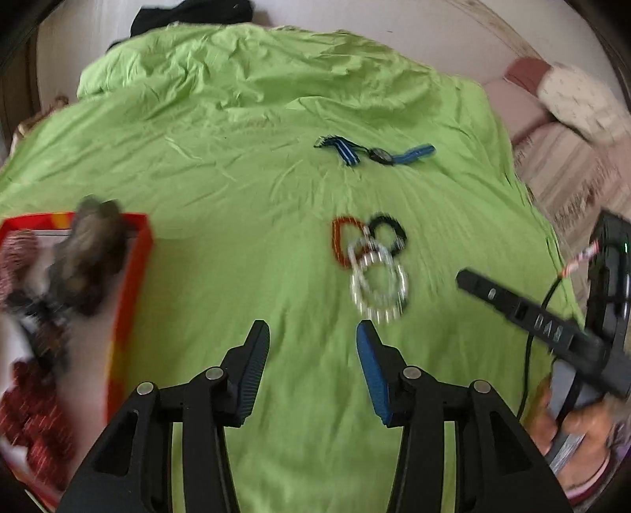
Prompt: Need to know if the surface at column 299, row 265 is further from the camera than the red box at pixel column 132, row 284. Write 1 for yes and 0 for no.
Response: 1

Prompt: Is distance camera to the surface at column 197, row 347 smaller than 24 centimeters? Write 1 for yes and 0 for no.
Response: 1

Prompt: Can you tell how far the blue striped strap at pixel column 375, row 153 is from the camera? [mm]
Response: 365 millimeters

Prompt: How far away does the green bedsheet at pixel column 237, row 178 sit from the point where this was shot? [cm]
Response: 25.3 centimeters

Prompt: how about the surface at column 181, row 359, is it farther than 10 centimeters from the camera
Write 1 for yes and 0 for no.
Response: 1

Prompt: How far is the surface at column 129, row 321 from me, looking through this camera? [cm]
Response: 13.5 centimeters

